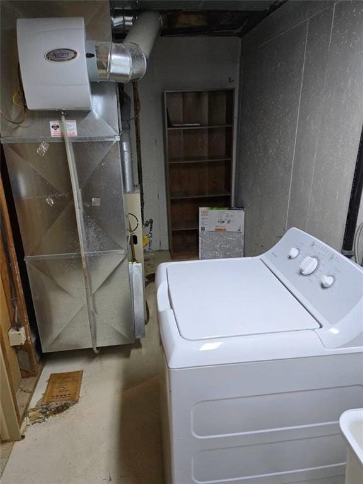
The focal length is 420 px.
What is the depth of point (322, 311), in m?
1.394
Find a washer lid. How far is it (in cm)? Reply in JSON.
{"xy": [232, 300], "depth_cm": 147.6}
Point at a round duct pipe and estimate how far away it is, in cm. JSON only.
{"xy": [126, 51], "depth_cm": 188.7}
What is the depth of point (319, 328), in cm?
134.0
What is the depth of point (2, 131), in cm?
191.6
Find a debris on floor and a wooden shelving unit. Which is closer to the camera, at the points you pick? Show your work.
Debris on floor: pixel (57, 396), depth ≈ 212.7 cm
Wooden shelving unit: pixel (196, 160), depth ≈ 349.7 cm
Comparison: 212.7 < 349.7
Closer to the camera: debris on floor
